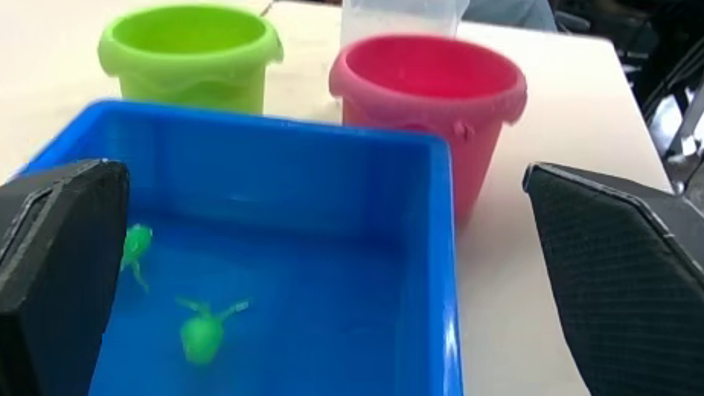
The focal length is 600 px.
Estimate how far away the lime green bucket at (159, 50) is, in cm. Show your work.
Physical span ≈ 9.7 cm
Edges: (100, 44), (266, 63)
Span in pixels = √((266 − 100)² + (63 − 44)²) = 167 px
Distance from the camera = focal length × physical span ÷ span in pixels = 600 × 9.7 ÷ 167 = 34.9 cm
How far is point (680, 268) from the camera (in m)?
0.063
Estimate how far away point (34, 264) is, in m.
0.061
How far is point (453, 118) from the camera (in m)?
0.303
